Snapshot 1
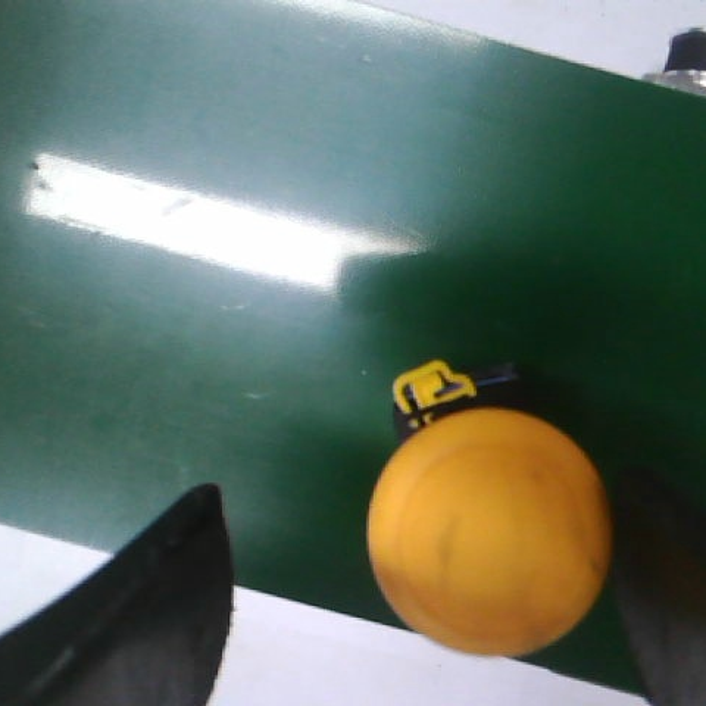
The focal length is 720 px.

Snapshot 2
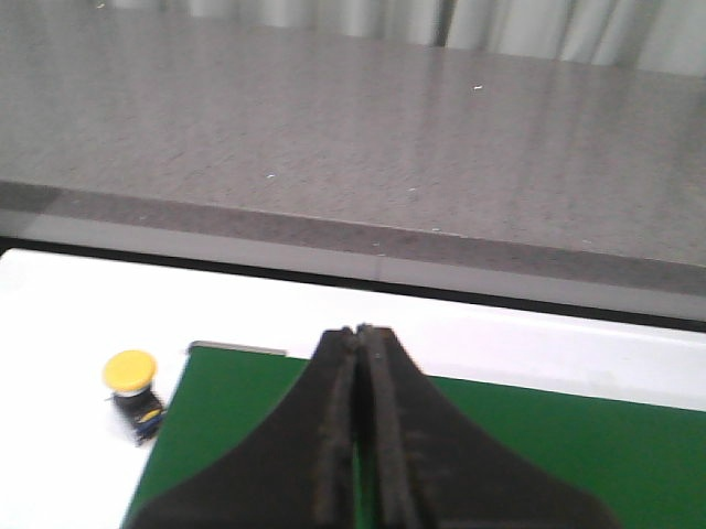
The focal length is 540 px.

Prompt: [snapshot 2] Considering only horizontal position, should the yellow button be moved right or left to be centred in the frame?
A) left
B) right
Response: B) right

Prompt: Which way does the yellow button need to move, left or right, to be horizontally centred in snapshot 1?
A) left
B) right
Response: A) left

